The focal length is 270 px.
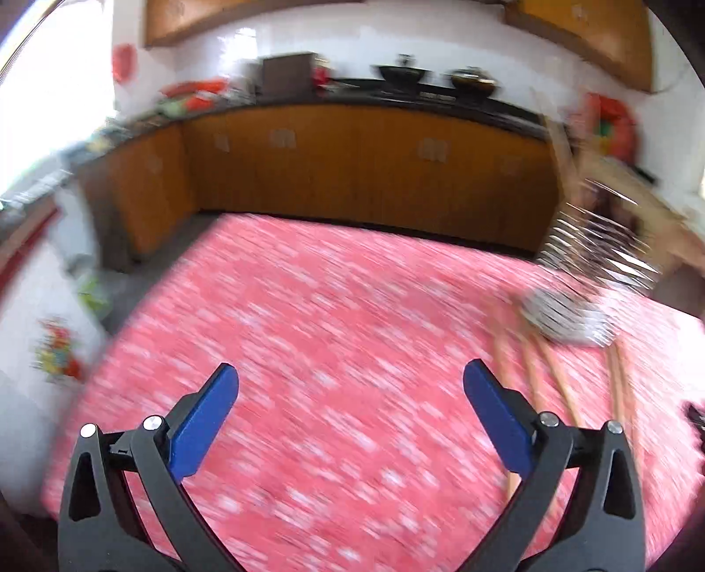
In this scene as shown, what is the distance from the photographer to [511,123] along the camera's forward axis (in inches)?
36.29

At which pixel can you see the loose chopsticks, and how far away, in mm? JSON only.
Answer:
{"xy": [559, 378], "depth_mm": 203}

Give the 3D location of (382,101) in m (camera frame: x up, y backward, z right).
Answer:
(0.817, -1.001, 0.136)

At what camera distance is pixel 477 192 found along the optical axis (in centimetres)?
119.5

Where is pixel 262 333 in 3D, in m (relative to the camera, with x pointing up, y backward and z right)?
(-0.044, -0.242, -0.083)

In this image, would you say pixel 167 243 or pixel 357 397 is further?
pixel 167 243

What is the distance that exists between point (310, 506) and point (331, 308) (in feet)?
0.602

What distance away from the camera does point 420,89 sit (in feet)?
3.664

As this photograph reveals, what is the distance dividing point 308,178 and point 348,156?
0.811 feet

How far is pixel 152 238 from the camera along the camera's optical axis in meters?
1.262

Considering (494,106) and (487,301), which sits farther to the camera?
(494,106)

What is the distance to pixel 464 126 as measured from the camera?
0.992 metres

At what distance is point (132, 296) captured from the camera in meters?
1.042

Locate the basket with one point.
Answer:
[586,282]

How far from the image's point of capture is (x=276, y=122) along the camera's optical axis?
3.729 feet

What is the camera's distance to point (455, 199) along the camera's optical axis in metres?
1.253

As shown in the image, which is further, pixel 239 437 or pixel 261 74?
pixel 261 74

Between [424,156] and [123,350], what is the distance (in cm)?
128.8

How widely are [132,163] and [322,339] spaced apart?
4.841 feet
